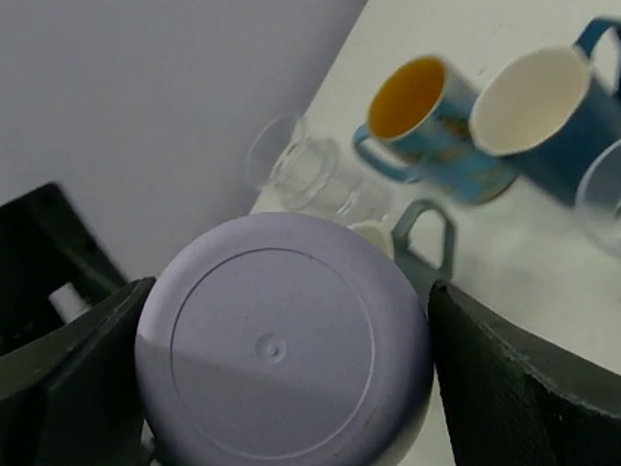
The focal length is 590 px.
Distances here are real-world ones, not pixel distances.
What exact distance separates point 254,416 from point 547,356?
51mm

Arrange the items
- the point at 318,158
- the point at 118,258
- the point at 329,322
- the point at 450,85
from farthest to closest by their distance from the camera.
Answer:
the point at 118,258
the point at 318,158
the point at 450,85
the point at 329,322

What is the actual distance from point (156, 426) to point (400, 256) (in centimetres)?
31.9

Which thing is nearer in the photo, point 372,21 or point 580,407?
point 580,407

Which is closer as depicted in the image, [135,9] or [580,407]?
[580,407]

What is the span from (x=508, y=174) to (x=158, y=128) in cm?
48.9

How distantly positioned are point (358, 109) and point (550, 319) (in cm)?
40.5

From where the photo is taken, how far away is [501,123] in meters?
0.39

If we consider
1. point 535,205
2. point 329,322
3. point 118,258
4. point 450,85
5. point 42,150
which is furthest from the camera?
point 118,258

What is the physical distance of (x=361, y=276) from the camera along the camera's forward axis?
11.3 centimetres

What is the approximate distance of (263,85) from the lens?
2.805ft

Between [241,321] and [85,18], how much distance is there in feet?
2.36

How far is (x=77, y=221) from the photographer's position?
288 mm

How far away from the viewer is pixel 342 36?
0.90 meters

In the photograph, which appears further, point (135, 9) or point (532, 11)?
point (135, 9)

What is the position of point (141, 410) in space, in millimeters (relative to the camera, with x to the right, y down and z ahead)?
(-33, 35, 116)

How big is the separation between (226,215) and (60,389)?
0.80 m

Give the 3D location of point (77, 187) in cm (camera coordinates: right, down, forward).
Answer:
(-30.4, -5.9, 75.5)

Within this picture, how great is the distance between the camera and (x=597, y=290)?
403 millimetres

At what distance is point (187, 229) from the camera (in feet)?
2.77

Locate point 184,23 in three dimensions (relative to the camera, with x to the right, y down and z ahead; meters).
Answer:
(-0.171, -0.286, 0.777)

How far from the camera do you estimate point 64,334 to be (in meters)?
0.10

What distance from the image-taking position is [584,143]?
356 mm
